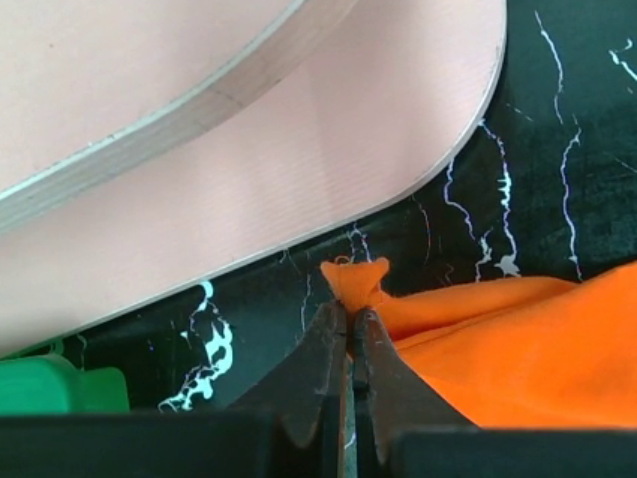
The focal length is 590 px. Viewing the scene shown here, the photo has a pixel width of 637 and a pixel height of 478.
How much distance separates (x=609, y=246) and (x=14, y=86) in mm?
233

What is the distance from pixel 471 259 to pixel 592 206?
59 millimetres

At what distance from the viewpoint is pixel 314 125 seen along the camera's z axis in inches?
10.68

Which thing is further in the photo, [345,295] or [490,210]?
[490,210]

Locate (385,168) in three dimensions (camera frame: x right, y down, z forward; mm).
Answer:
(30, -31, 260)

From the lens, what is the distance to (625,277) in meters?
0.238

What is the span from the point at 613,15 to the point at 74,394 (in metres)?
0.298

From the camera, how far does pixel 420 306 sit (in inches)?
10.29

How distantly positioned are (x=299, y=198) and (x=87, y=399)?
0.144 m

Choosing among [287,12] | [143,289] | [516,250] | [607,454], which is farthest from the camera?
[143,289]

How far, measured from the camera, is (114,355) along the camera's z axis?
0.336 meters

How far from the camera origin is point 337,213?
0.268 meters

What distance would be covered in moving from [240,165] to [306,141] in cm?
3.5

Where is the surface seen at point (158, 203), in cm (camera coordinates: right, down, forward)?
(-7.9, -1.8, 29.8)

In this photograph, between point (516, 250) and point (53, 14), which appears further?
point (516, 250)

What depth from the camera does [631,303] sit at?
0.778ft

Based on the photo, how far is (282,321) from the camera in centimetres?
30.2

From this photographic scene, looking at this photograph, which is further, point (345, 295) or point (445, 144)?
point (445, 144)

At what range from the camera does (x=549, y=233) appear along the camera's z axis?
0.850ft

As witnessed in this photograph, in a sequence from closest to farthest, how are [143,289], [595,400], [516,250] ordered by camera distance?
[595,400], [516,250], [143,289]

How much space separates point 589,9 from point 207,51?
8.84 inches

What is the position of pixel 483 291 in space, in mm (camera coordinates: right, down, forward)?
(74, 23, 257)

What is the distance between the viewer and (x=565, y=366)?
241 millimetres
